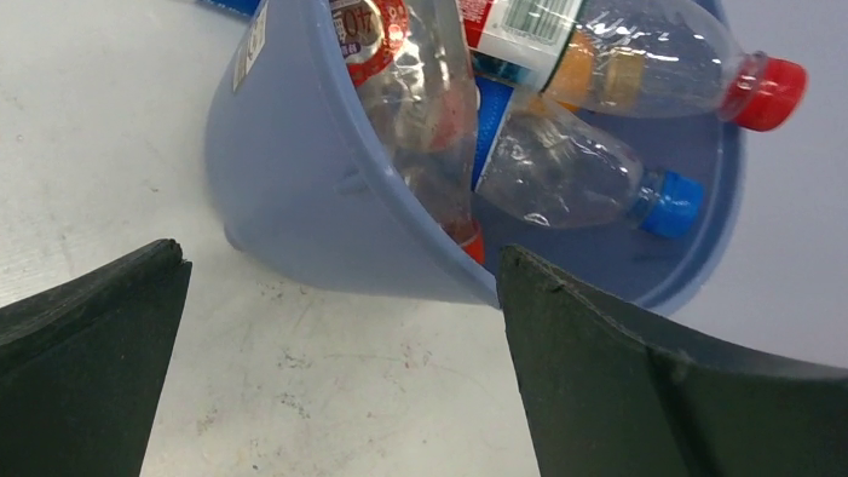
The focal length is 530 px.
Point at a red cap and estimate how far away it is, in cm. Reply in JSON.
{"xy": [777, 96], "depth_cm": 22.2}
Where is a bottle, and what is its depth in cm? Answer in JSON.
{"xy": [560, 174], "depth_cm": 24.3}
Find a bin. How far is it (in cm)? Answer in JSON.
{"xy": [318, 207], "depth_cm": 21.6}
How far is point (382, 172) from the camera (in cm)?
15.8
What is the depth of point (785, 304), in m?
0.48
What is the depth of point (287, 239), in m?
0.28
